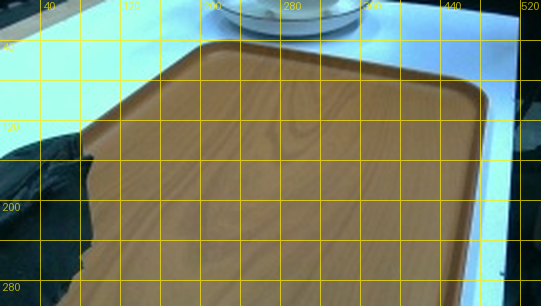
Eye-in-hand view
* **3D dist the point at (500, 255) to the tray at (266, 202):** 13.6 centimetres
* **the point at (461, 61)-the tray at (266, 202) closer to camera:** The tray at (266, 202)
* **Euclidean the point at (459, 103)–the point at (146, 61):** 29.3 centimetres
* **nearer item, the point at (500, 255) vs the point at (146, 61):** The point at (500, 255)
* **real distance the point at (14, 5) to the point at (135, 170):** 249.1 centimetres
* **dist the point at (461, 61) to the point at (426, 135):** 14.4 centimetres
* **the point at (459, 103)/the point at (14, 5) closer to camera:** The point at (459, 103)
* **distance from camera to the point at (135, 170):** 32.3 centimetres
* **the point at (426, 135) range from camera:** 35.0 centimetres
